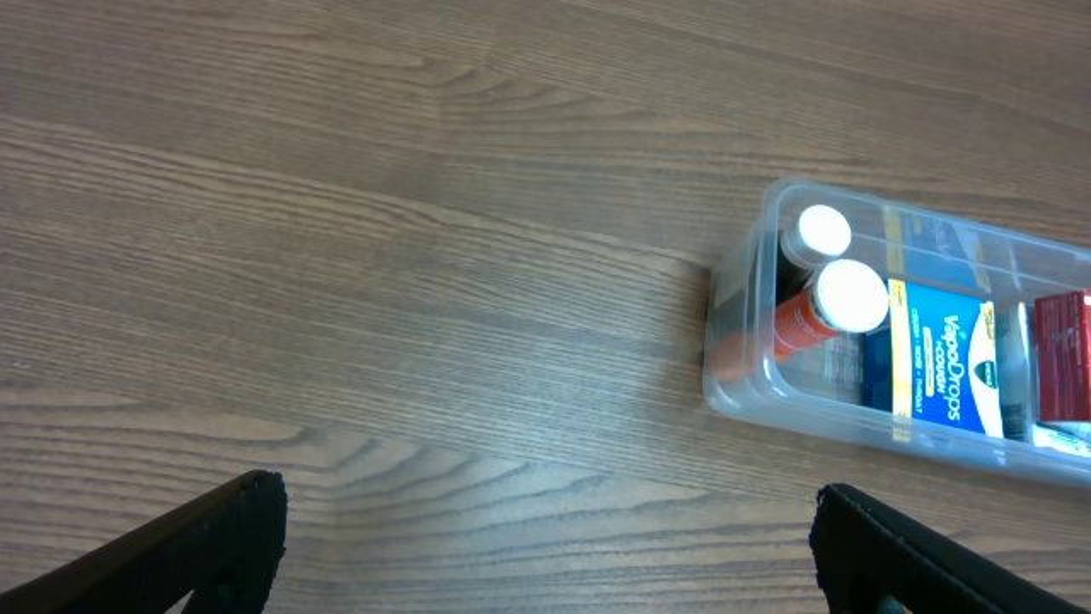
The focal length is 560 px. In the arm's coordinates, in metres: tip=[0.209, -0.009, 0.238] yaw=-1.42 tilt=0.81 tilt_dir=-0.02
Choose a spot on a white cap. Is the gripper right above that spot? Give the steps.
White cap: pixel (849, 289)
Going straight down, the gripper lands at: (472, 501)
Gap right in the picture ≈ 0.160 m
Gap up in the picture ≈ 0.093 m
Picture right, in the arm's axes = (cos(yaw), sin(yaw)) = (cos(-1.42), sin(-1.42)) = (0.150, -0.989)
Picture up, in the arm's axes = (-sin(yaw), cos(yaw)) = (0.989, 0.150)
Move = gap right × picture right + gap up × picture up = 0.160 × (0.150, -0.989) + 0.093 × (0.989, 0.150) = (0.116, -0.144) m
New position = tip + move = (0.209, -0.009) + (0.116, -0.144) = (0.325, -0.153) m
Length of the move = √(0.116² + (-0.144)²) = 0.185 m
Lined up (within 0.02 m)? 0.185 ≥ 0.02, so no
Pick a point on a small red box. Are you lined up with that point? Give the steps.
Small red box: pixel (1062, 312)
Going straight down, the gripper lands at: (472, 501)
Gap right in the picture ≈ 0.370 m
Gap up in the picture ≈ 0.117 m
Picture right, in the arm's axes = (cos(yaw), sin(yaw)) = (cos(-1.42), sin(-1.42)) = (0.150, -0.989)
Picture up, in the arm's axes = (-sin(yaw), cos(yaw)) = (0.989, 0.150)
Move = gap right × picture right + gap up × picture up = 0.370 × (0.150, -0.989) + 0.117 × (0.989, 0.150) = (0.171, -0.348) m
New position = tip + move = (0.209, -0.009) + (0.171, -0.348) = (0.380, -0.357) m
Length of the move = √(0.171² + (-0.348)²) = 0.388 m
Lined up (within 0.02 m)? 0.388 ≥ 0.02, so no
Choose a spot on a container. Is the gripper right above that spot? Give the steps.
Container: pixel (938, 249)
Going straight down, the gripper lands at: (472, 501)
Gap right in the picture ≈ 0.279 m
Gap up in the picture ≈ 0.151 m
Picture right, in the arm's axes = (cos(yaw), sin(yaw)) = (cos(-1.42), sin(-1.42)) = (0.150, -0.989)
Picture up, in the arm's axes = (-sin(yaw), cos(yaw)) = (0.989, 0.150)
Move = gap right × picture right + gap up × picture up = 0.279 × (0.150, -0.989) + 0.151 × (0.989, 0.150) = (0.191, -0.253) m
New position = tip + move = (0.209, -0.009) + (0.191, -0.253) = (0.400, -0.262) m
Length of the move = √(0.191² + (-0.253)²) = 0.317 m
Lined up (within 0.02 m)? 0.317 ≥ 0.02, so no
